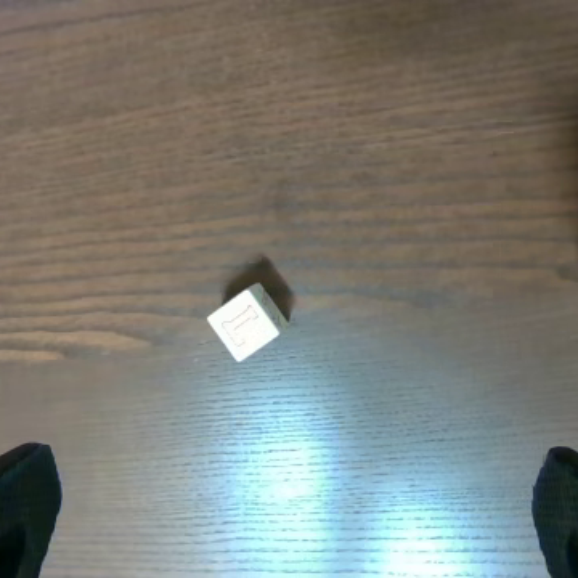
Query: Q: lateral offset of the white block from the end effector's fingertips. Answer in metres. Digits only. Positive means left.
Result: +0.024
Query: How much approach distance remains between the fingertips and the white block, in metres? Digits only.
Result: 0.175
